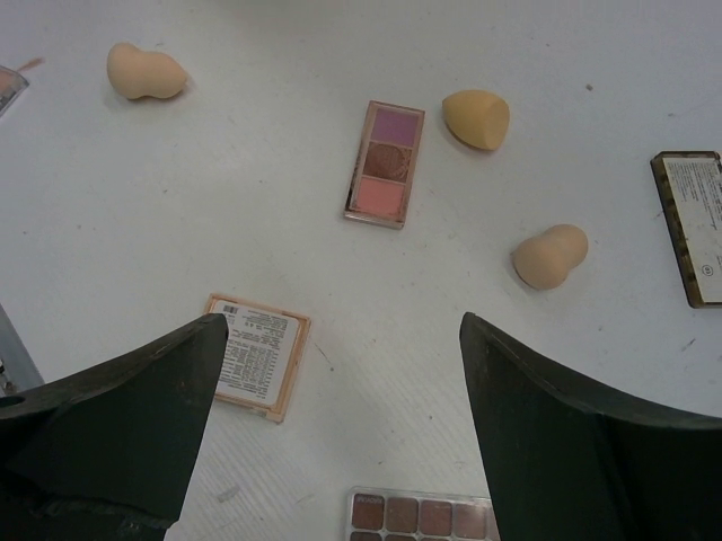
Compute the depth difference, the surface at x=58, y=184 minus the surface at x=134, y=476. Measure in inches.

9.5 inches, approximately.

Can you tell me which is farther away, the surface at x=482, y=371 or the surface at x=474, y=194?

The surface at x=474, y=194 is further away.

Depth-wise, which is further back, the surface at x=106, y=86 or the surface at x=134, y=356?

It would be the surface at x=106, y=86.

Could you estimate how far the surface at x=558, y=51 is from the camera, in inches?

The depth is 15.6 inches.

